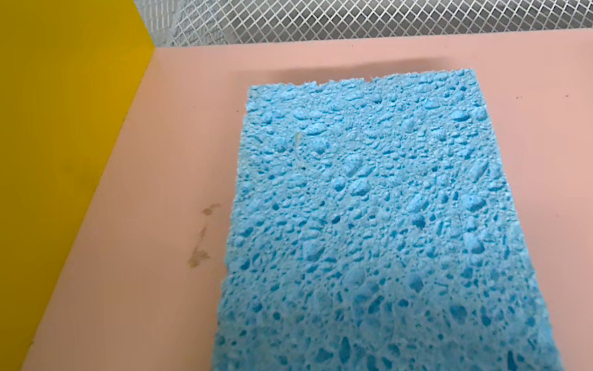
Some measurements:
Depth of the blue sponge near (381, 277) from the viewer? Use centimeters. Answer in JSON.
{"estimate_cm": 10.0}
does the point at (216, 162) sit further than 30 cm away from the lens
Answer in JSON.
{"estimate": false}
